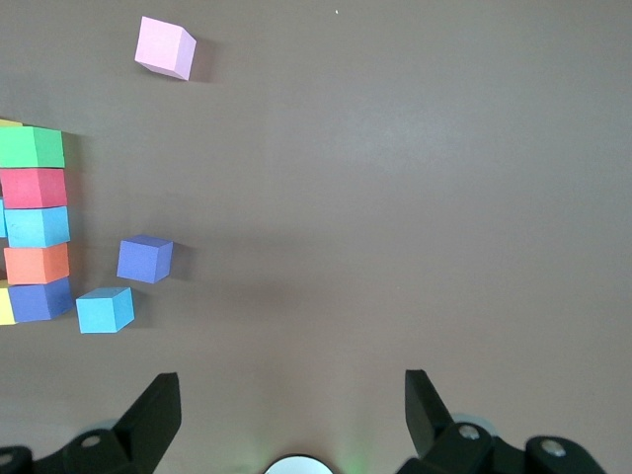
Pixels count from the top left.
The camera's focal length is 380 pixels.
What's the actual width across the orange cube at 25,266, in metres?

0.058 metres

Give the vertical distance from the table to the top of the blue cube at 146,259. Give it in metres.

0.061 metres

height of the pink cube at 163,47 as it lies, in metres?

0.060 metres

